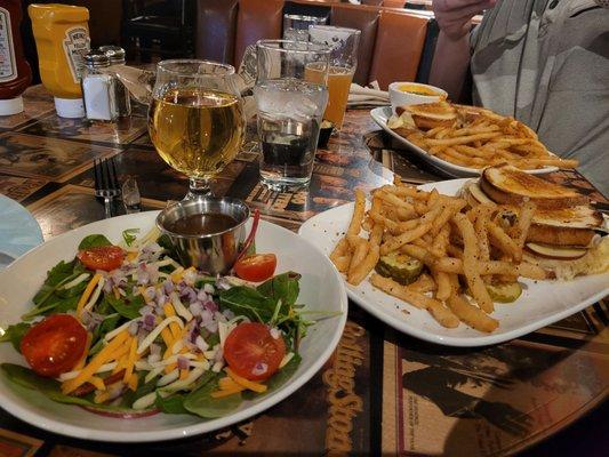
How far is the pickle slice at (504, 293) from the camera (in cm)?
39.0
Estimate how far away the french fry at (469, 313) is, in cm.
34.6
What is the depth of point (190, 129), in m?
0.448
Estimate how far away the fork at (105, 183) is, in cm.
48.8
